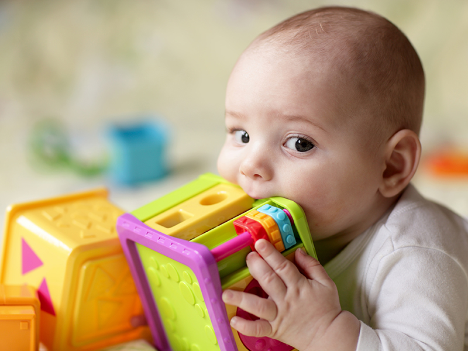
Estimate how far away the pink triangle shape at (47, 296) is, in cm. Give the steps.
Endpoints: (43, 278), (54, 315)
True size ≈ 2.5 cm
Size in pixels = sqrt((54 - 43)^2 + (315 - 278)^2) = 39 px
Focal length ≈ 1000 px
Depth = focal length * true size / size in pixels = 1000 * 2.5 / 39 = 64.1 cm
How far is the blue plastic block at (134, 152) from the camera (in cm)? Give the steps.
Endpoints: (137, 121), (137, 184)
True size ≈ 6.9 cm
Size in pixels = 184 - 121 = 63 px
Depth = focal length * true size / size in pixels = 1000 * 6.9 / 63 = 109.5 cm
